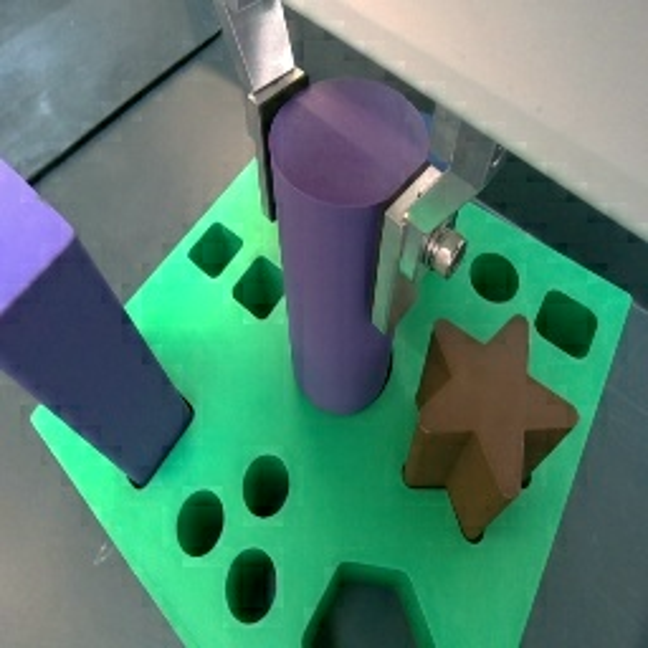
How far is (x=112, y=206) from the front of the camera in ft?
1.119

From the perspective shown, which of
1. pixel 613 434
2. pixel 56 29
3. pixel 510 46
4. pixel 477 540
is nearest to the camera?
pixel 510 46

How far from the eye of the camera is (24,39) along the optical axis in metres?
0.357

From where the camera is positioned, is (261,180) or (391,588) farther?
(391,588)

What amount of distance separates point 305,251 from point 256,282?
0.121 metres

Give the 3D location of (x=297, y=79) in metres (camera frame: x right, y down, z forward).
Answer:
(-0.007, -0.063, 0.134)

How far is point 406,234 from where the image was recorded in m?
0.109

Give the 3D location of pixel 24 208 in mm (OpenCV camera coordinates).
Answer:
(-91, -27, 122)

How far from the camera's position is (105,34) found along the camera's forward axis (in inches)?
15.23

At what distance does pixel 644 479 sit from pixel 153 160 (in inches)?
15.87

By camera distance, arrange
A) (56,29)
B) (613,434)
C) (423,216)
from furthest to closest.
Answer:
(56,29) > (613,434) > (423,216)

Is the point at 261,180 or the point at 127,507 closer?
the point at 261,180

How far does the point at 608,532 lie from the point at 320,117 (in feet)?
0.715

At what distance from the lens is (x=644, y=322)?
0.837 feet

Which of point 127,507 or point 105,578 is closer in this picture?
point 127,507

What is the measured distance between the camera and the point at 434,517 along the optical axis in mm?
171

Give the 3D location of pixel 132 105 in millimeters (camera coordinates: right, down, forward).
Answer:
(-188, -168, 401)

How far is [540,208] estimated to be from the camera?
0.280 metres

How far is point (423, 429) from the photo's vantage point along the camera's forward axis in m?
0.135

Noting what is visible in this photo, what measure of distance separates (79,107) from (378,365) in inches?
14.42

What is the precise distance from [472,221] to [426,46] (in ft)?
0.588

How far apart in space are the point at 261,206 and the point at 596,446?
0.215 meters

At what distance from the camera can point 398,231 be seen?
109 mm
